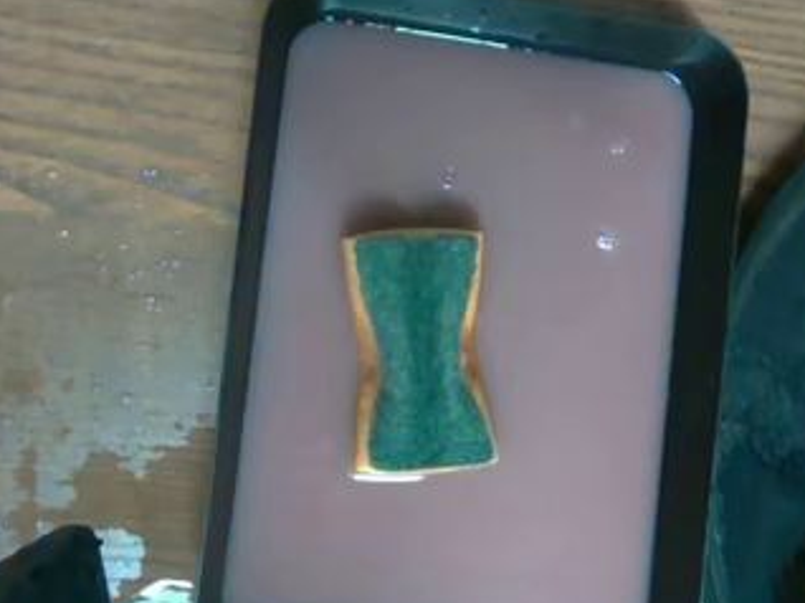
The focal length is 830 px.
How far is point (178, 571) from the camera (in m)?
0.321
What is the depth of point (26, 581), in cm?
7.9
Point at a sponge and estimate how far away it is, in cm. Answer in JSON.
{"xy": [424, 431], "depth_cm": 31.4}
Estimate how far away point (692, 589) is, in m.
0.326
